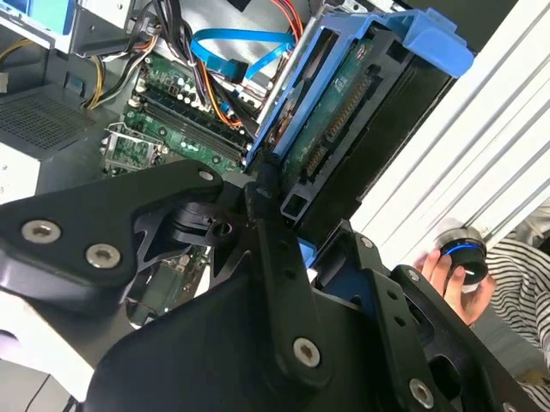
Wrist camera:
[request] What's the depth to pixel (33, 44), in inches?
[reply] 14.5
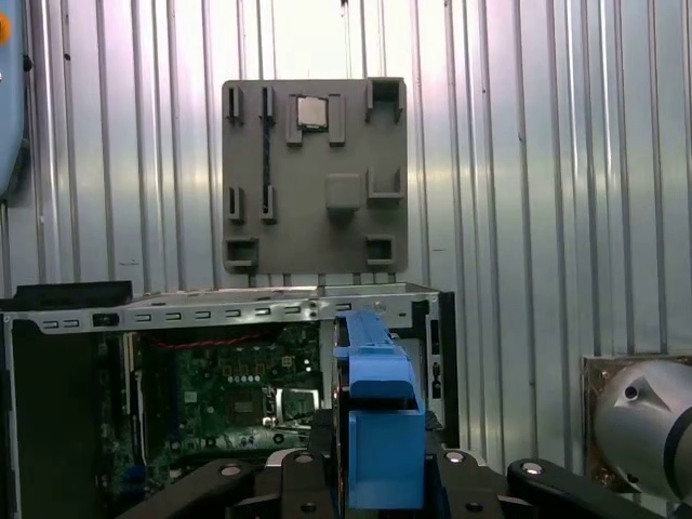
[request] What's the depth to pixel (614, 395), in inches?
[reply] 18.5
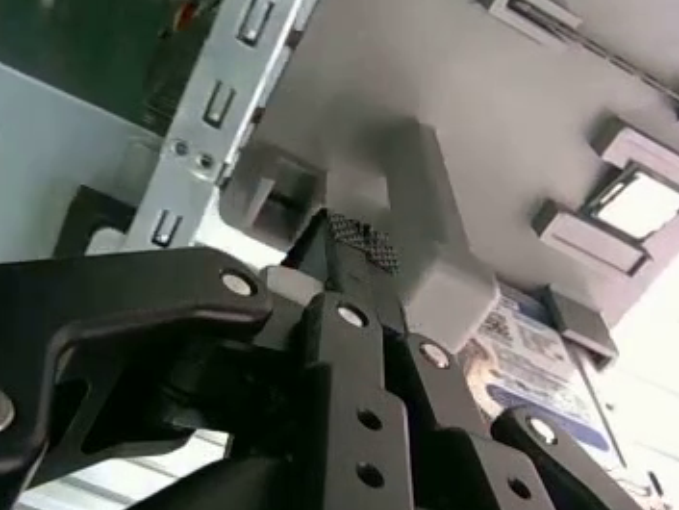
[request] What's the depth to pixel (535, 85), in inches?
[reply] 13.9
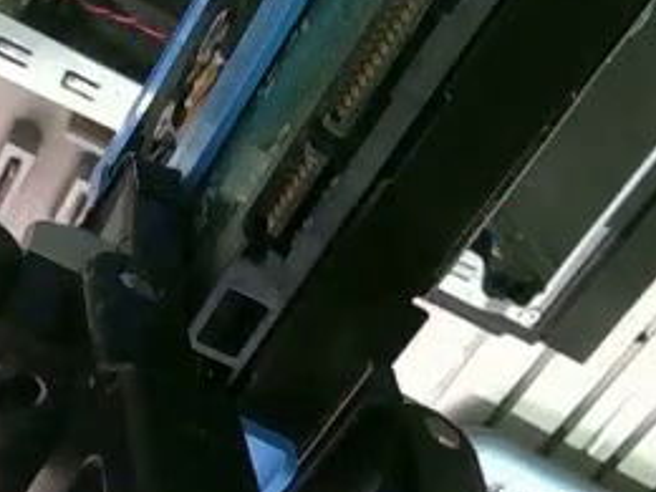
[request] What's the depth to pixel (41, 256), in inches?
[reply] 4.6
